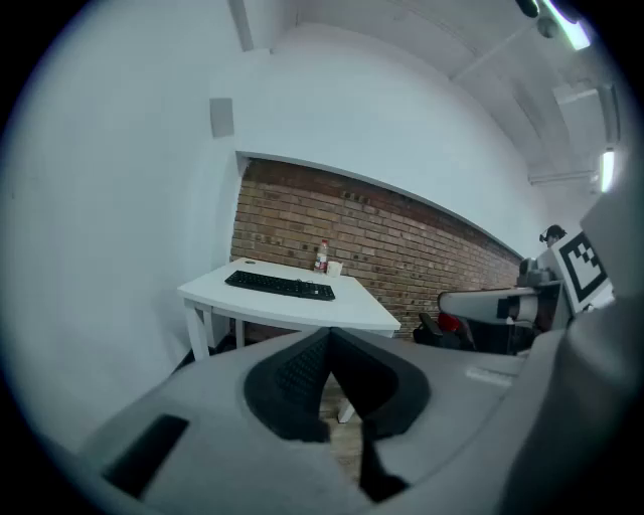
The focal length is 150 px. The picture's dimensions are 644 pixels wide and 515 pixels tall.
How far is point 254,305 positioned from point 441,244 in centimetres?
148.1

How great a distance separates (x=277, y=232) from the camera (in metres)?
0.98

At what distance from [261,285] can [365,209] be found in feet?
2.78

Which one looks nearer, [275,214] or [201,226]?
[201,226]

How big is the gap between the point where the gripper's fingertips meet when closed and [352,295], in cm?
63.8

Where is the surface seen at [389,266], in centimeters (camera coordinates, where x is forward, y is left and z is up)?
(112.9, -49.1, -7.6)

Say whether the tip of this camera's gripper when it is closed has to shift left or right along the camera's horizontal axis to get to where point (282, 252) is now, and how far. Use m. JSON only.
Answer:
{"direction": "left", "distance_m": 0.306}

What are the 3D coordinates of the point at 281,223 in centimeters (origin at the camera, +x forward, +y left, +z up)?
(97.7, 30.0, 21.6)

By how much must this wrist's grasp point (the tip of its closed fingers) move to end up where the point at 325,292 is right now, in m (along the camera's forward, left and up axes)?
(0.518, 0.012, -0.098)

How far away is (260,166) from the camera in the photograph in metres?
0.90

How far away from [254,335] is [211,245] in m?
0.82

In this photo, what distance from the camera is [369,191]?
1.03 m

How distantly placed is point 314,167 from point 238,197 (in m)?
0.54

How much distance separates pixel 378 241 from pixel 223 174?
1.10 metres

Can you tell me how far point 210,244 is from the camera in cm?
74.2

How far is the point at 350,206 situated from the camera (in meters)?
1.02

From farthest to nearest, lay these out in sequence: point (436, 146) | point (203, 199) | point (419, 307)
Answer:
point (419, 307)
point (436, 146)
point (203, 199)

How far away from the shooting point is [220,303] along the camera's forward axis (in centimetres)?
41.1

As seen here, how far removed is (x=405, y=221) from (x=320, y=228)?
0.66 meters

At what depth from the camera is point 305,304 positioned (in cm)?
53.3

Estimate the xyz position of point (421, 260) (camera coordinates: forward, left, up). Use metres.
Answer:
(1.167, -0.798, -0.032)

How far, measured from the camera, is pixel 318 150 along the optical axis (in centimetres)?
79.4

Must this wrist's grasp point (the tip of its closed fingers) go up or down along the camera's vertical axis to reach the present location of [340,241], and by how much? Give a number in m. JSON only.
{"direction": "up", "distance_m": 0.153}

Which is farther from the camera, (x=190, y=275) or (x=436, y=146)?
(x=436, y=146)

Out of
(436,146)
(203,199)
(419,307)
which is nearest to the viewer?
(203,199)

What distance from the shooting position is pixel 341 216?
102.6 centimetres

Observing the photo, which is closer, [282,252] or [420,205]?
[282,252]
